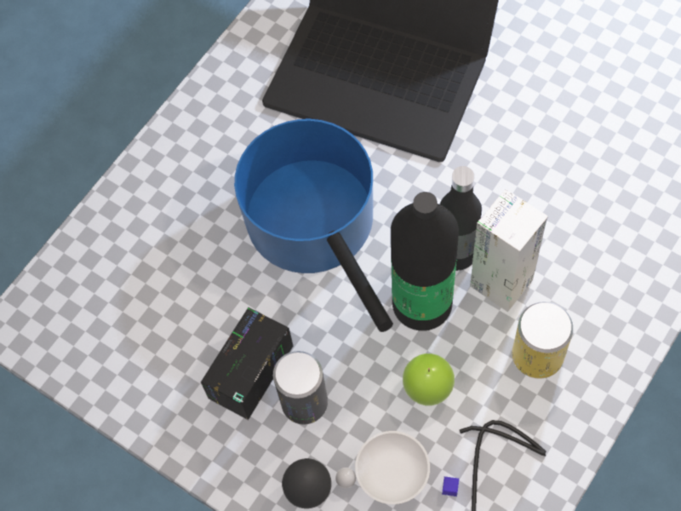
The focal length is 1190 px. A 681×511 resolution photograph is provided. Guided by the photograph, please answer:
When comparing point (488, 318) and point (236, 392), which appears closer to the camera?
point (236, 392)

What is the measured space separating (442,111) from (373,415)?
1.644 feet

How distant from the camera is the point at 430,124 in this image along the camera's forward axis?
1.857m

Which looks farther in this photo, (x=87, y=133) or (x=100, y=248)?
(x=87, y=133)

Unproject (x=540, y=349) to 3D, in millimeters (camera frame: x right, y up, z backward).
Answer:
(266, -125, -1586)

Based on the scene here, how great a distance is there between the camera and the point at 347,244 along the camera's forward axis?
172.5 cm

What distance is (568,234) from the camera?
177.7cm

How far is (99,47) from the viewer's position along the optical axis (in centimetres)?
270.5

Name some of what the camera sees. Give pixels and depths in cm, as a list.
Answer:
- can [542,340]: 158.9 cm

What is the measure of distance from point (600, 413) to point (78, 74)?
1.526 metres

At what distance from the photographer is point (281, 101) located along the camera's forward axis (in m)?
1.889

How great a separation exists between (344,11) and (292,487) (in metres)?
0.803

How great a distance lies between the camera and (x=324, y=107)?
1.880 m

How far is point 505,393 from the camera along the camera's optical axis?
1.675 m

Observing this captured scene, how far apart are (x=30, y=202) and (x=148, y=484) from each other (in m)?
0.681

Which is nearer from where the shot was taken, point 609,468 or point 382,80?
point 382,80

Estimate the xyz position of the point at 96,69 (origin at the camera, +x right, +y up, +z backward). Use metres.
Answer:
(-0.547, 0.417, -2.679)

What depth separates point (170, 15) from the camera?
2733 mm
